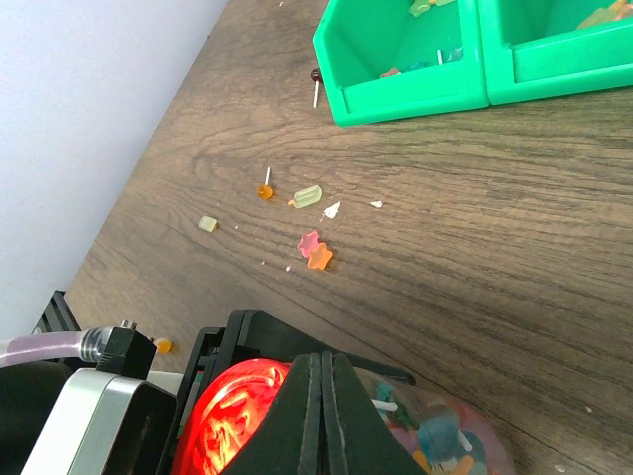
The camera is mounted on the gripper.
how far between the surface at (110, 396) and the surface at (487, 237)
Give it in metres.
That's roughly 0.20 m.
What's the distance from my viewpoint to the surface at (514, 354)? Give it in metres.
I'd say 0.19 m.
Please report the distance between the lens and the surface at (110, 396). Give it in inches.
About 5 in from the camera.
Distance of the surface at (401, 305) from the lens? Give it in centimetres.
Maybe 24 cm.
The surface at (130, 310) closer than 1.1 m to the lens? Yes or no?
yes
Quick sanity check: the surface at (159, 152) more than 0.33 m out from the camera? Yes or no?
yes
